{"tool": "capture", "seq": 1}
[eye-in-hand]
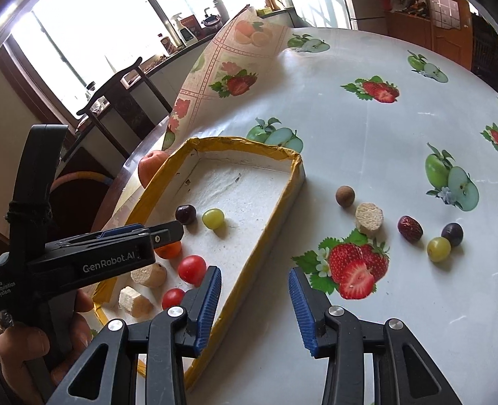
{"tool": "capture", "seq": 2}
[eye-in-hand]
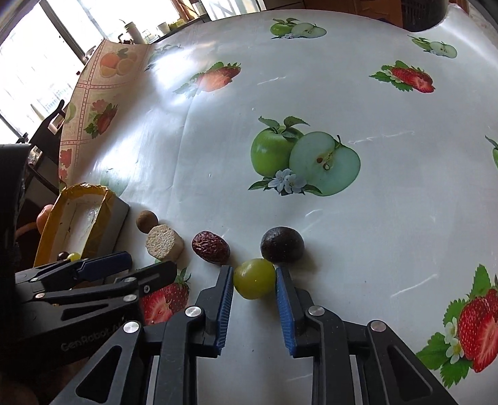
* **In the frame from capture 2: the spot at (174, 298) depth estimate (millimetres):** 146
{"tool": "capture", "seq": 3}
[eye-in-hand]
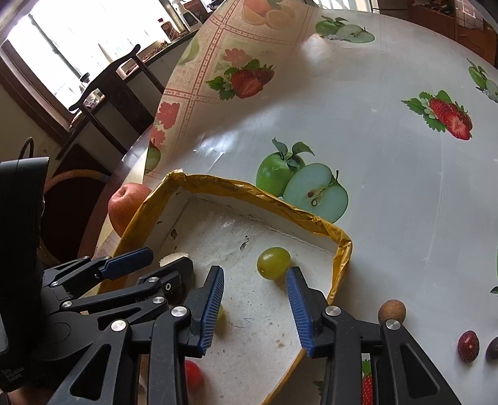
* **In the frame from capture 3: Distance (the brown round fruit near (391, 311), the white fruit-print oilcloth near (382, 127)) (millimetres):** 157
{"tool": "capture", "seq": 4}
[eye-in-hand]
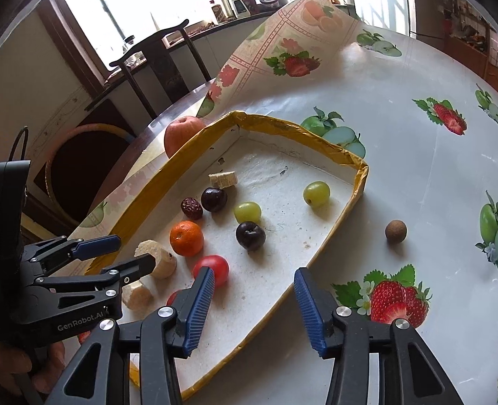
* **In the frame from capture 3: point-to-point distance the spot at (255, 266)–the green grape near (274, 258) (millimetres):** 28
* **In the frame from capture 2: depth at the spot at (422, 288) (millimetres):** 86
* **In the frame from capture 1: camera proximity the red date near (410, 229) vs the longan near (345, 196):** red date
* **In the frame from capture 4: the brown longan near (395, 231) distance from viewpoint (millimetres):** 147
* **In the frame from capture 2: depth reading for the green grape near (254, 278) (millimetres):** 115
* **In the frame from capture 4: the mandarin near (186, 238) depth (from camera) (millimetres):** 196
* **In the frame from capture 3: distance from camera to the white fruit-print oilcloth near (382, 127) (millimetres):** 158
